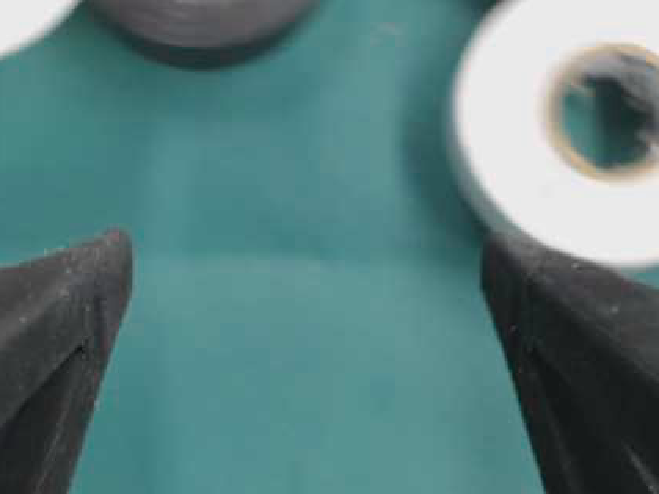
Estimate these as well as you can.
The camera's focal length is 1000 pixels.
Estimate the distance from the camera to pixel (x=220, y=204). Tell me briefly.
Roughly 25.4 centimetres from the viewpoint.
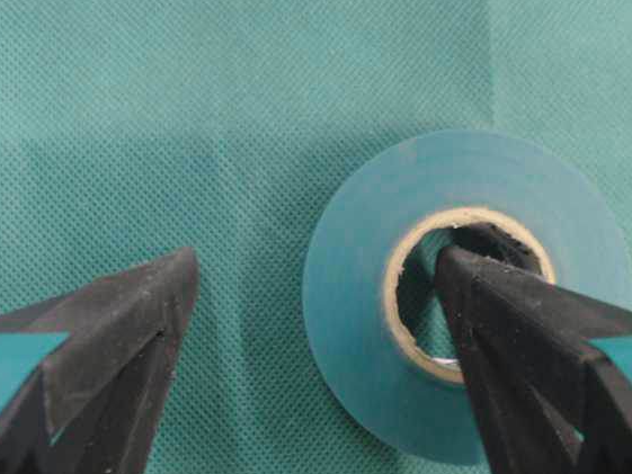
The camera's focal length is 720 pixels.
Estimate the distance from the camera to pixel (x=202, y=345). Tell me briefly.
Roughly 16.1 centimetres from the viewpoint.
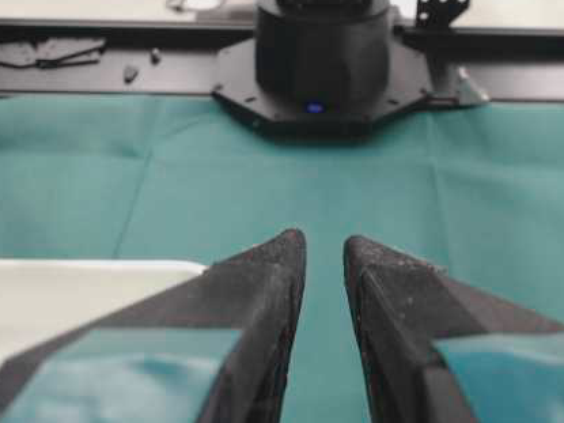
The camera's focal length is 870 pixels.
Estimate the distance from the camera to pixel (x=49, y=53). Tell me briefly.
Roughly 92.9 centimetres from the viewpoint.
